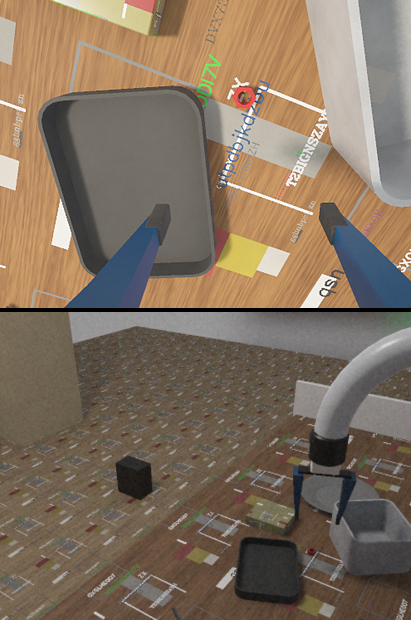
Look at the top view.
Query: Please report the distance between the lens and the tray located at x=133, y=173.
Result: Depth: 276 millimeters.
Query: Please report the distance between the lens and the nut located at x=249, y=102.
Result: Depth: 240 millimeters.
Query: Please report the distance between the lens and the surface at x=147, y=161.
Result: Depth: 271 millimeters.
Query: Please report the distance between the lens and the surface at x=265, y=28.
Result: Depth: 229 millimeters.
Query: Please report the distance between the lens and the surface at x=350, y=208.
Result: Depth: 272 millimeters.
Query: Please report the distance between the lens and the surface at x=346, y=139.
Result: Depth: 203 millimeters.
